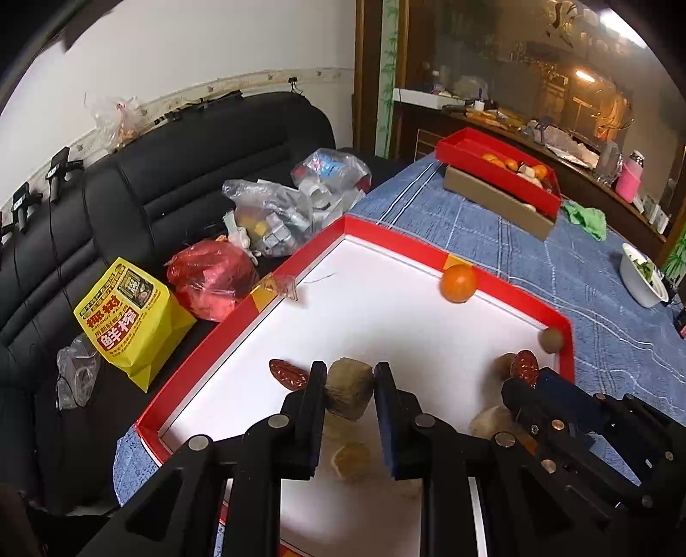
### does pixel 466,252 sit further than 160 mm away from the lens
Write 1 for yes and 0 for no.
1

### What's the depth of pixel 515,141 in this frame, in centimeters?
61.4 cm

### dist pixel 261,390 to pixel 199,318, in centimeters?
52.1 cm

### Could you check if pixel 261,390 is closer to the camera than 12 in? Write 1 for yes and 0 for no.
1

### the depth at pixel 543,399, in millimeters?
95 mm

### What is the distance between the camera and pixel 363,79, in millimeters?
936 mm

